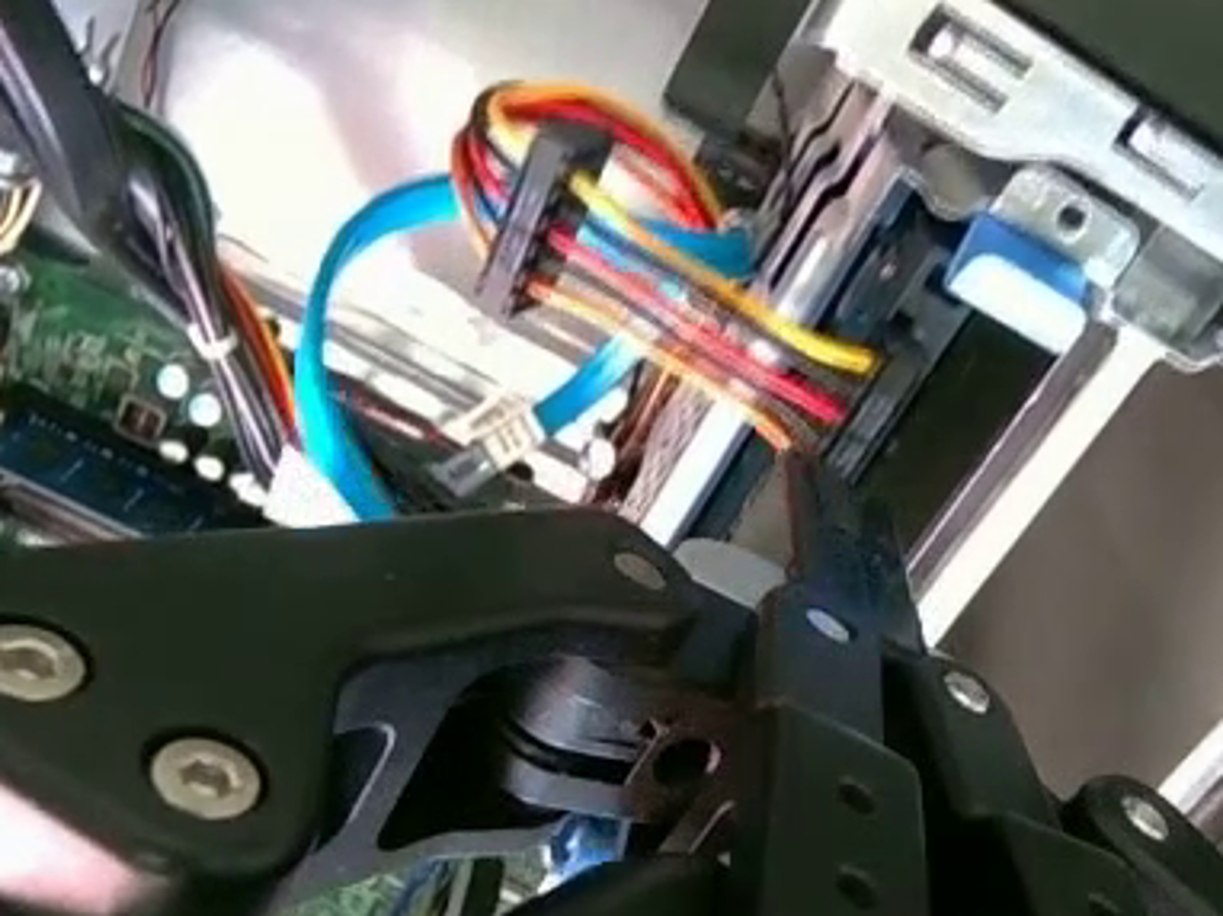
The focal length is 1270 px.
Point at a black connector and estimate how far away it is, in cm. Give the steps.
Pixel: (561, 148)
Opposite edges: (493, 312), (580, 127)
Apparent size = sqrt((580 - 493)**2 + (312 - 127)**2) = 204 px
Physical size ~ 2.5 cm
Distance from the camera = focal length * physical size / apparent size = 1270 * 2.5 / 204 = 15.6 cm
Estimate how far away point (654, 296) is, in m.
0.158
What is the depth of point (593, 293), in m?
0.160
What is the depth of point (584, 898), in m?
0.082
